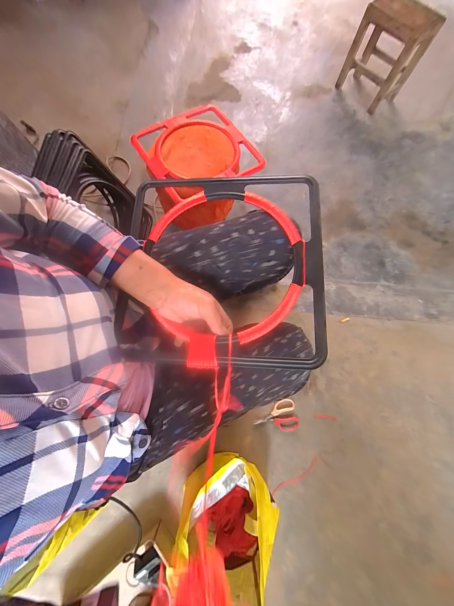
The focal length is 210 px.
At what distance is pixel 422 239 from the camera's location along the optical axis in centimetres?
92.7

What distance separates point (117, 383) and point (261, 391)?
225 millimetres

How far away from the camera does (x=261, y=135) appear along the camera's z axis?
1.083 metres

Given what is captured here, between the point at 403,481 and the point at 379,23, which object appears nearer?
the point at 403,481

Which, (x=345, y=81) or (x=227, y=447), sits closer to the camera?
(x=227, y=447)

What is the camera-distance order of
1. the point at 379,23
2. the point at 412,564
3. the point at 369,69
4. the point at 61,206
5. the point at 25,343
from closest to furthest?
the point at 25,343 → the point at 61,206 → the point at 412,564 → the point at 379,23 → the point at 369,69

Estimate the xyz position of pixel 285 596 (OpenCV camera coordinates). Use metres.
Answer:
(0.160, 0.797, 0.564)

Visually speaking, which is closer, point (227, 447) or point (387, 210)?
point (227, 447)

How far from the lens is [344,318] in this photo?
2.546 ft

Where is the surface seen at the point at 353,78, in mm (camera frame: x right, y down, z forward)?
(660, -1171, 1081)

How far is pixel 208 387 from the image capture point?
0.331 meters

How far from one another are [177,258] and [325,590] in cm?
96.9

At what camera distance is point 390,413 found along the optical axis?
69.3 cm

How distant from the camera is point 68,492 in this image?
0.199m

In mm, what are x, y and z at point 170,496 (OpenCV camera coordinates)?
(-164, 565, 605)

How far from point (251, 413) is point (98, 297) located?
0.614m

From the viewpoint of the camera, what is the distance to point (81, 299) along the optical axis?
244mm

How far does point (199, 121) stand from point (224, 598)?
1.043 meters

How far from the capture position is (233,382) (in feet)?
1.122

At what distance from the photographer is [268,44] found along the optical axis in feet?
4.104

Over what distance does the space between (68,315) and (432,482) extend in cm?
106.2

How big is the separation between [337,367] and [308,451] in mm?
289

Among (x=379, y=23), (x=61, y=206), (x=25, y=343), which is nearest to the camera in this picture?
(x=25, y=343)
